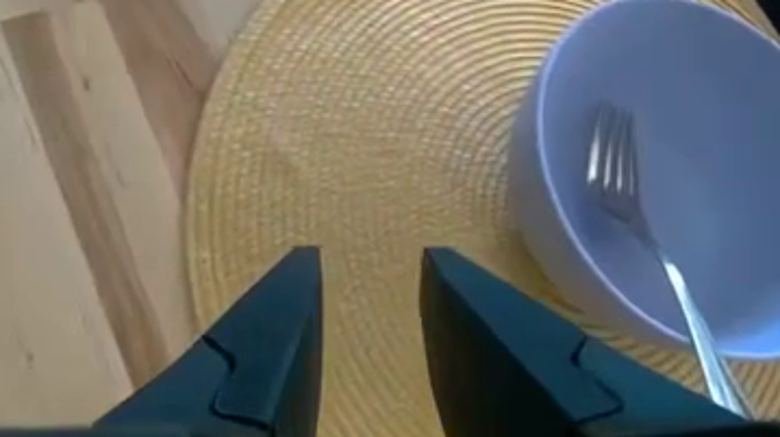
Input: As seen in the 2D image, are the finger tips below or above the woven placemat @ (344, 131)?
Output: below
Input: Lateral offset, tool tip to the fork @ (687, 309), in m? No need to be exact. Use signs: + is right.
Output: 0.12
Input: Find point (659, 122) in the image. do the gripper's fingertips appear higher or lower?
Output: lower
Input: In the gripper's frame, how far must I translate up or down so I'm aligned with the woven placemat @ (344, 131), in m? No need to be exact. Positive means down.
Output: 0.05
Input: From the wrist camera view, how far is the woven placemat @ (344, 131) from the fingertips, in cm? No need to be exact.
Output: 22
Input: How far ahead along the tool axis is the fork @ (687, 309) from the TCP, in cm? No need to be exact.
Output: 12
